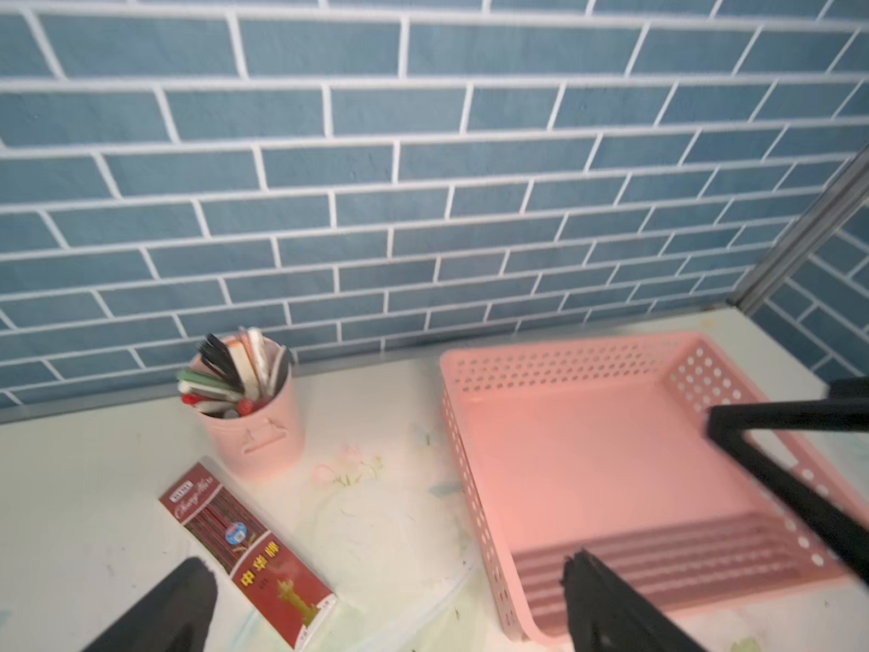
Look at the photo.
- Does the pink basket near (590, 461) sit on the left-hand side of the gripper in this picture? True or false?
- False.
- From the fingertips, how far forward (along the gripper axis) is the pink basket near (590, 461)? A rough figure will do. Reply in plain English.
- The gripper's remaining advance to be level with the pink basket near (590, 461) is 26 cm.
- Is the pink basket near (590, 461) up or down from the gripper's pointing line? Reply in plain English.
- For pointing at the pink basket near (590, 461), the required vertical shift in the gripper's frame is down.
